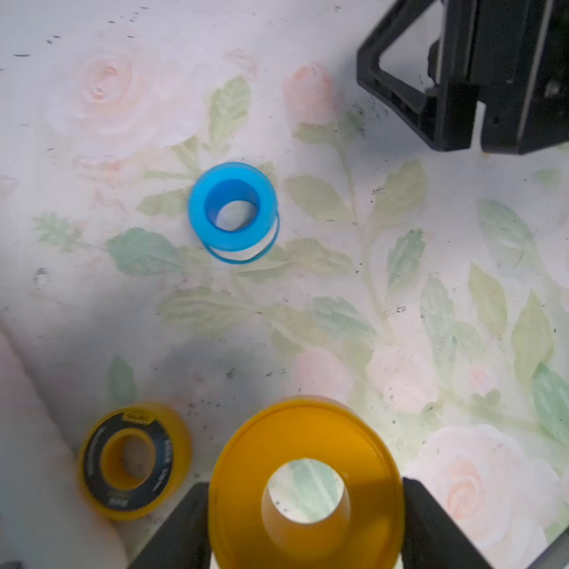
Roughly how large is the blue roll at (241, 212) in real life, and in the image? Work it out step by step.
Actual size ≈ 5.2 cm
Edges: (189, 218), (277, 208)
Size in pixels = √((277 − 189)² + (218 − 208)²) = 89 px
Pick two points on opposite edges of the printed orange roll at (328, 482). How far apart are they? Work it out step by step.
Actual size ≈ 5.3 cm
Edges: (210, 482), (401, 482)
Size in pixels = 401 − 210 = 191 px
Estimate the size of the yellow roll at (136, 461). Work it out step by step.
Actual size ≈ 5.3 cm
Edges: (102, 419), (166, 498)
Size in pixels = √((166 − 102)² + (498 − 419)²) = 102 px
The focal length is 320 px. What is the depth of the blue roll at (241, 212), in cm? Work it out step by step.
Distance from the camera = focal length × actual size ÷ size in pixels = 320 × 5.2 ÷ 89 = 18.7 cm
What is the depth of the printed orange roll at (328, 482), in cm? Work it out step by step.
Distance from the camera = focal length × actual size ÷ size in pixels = 320 × 5.3 ÷ 191 = 8.9 cm
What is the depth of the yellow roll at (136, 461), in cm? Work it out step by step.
Distance from the camera = focal length × actual size ÷ size in pixels = 320 × 5.3 ÷ 102 = 16.6 cm
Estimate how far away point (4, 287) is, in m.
0.201
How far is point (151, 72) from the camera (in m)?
0.230
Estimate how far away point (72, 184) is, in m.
0.214
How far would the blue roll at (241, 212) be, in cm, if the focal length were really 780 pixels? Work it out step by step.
Distance from the camera = focal length × actual size ÷ size in pixels = 780 × 5.2 ÷ 89 = 45.6 cm
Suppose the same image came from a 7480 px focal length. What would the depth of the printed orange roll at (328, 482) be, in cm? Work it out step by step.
Distance from the camera = focal length × actual size ÷ size in pixels = 7480 × 5.3 ÷ 191 = 207.6 cm
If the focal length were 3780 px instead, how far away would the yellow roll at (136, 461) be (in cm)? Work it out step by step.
Distance from the camera = focal length × actual size ÷ size in pixels = 3780 × 5.3 ÷ 102 = 196.4 cm
